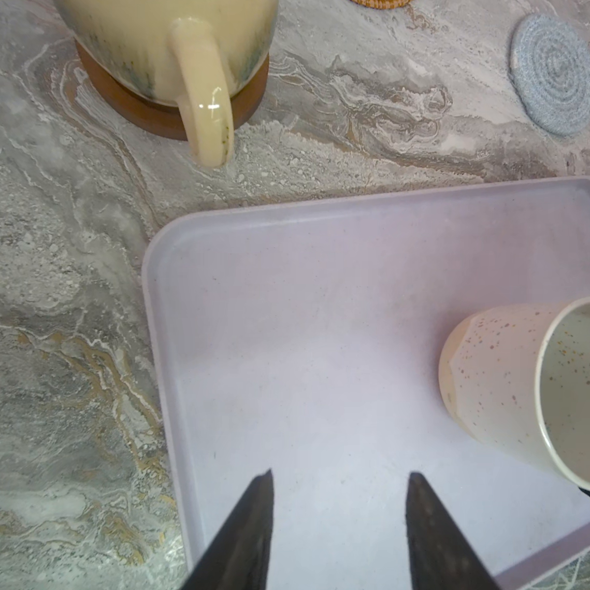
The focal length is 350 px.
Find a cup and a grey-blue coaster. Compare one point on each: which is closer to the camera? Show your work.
Cup: pixel (538, 348), depth: about 17.0 cm
Grey-blue coaster: pixel (552, 66), depth: about 31.9 cm
Comparison: 17.0 < 31.9
Closer: cup
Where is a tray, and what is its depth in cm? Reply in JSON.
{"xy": [307, 303], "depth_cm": 22.7}
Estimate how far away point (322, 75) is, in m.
0.251
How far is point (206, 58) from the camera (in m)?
0.139
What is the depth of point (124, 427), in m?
0.190
